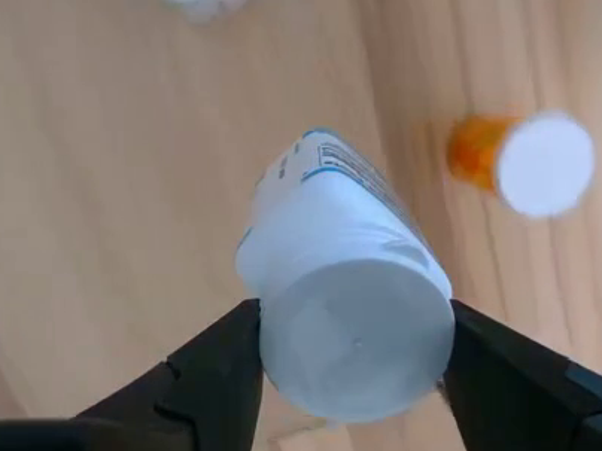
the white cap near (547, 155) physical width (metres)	0.044
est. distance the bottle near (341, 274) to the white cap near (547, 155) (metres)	0.163
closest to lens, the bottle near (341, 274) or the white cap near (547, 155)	bottle
